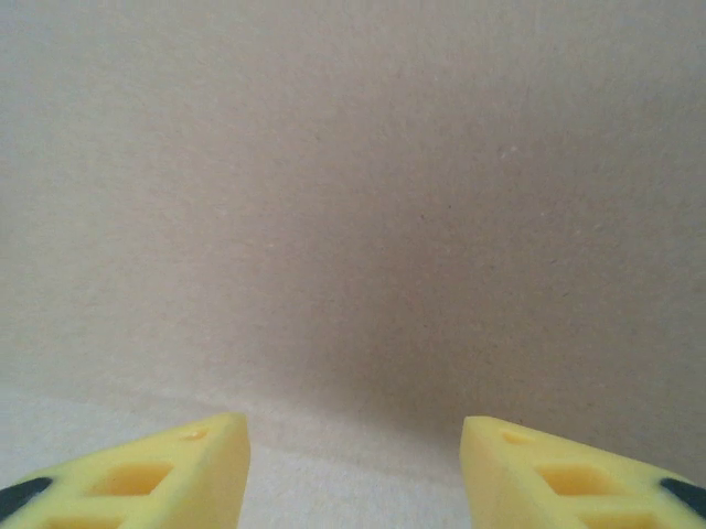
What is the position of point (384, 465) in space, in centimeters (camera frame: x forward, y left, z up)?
(16.4, -1.2, -7.5)

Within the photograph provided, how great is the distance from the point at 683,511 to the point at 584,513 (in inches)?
0.49

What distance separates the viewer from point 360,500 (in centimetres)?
16.5

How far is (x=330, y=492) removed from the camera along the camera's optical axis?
6.62 inches

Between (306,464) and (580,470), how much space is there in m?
0.125

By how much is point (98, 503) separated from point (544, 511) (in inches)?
2.33

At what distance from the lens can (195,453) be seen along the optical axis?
2.80 inches

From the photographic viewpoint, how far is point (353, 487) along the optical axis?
167 millimetres

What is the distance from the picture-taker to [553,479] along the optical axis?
0.230 ft

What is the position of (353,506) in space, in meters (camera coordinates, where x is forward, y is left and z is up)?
(0.166, 0.000, -0.092)

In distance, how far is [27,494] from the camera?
0.059 meters

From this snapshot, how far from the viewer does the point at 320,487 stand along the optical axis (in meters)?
0.169

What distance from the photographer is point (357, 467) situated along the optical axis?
166 millimetres

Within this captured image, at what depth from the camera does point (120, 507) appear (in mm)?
57

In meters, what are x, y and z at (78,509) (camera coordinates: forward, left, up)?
(0.057, 0.036, -0.032)
